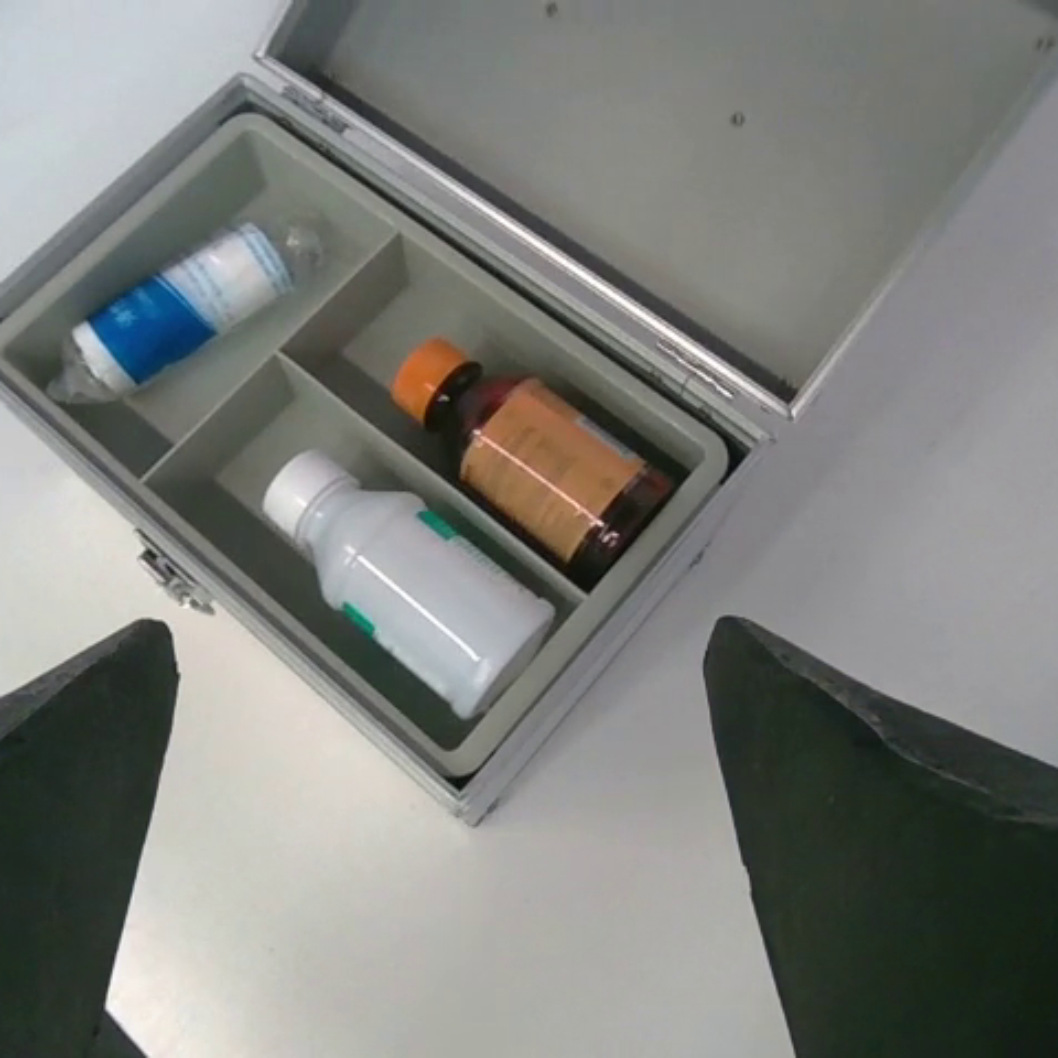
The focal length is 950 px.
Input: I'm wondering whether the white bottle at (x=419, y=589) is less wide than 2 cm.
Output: no
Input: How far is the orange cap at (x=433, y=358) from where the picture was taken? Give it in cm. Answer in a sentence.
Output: Relative to the camera, the orange cap at (x=433, y=358) sits at a depth of 33.1 cm.
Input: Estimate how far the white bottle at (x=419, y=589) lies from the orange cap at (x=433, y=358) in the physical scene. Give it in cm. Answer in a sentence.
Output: The estimated distance from the white bottle at (x=419, y=589) to the orange cap at (x=433, y=358) is 8.6 cm.
